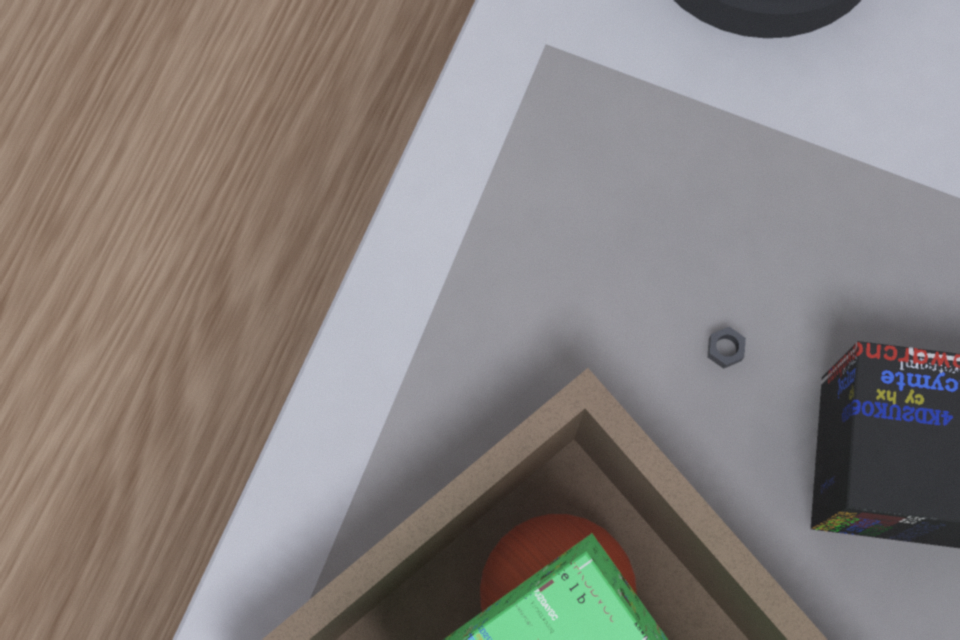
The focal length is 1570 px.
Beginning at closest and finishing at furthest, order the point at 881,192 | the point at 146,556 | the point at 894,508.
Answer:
the point at 894,508 → the point at 881,192 → the point at 146,556

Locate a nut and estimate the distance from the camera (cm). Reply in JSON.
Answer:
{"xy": [732, 337], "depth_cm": 72.9}

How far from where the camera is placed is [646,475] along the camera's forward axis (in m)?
0.64

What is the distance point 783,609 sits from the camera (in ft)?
2.07

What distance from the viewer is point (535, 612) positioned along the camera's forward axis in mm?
531

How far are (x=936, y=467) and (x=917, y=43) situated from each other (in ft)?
0.78

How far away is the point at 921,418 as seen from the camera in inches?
25.69

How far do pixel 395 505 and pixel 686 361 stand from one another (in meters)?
0.15

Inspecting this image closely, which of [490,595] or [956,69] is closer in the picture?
[490,595]

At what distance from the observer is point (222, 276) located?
60.24 inches

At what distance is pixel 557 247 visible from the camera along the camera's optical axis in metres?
0.75

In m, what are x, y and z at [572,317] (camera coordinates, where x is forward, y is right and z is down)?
(0.738, 0.043, -0.001)

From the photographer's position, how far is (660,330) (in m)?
0.74

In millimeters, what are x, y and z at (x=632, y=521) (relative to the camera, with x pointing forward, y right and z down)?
(711, 69, 91)

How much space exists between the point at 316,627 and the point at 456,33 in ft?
3.46

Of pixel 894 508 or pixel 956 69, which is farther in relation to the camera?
pixel 956 69

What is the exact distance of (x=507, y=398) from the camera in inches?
28.65

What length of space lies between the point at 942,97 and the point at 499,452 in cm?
29.8
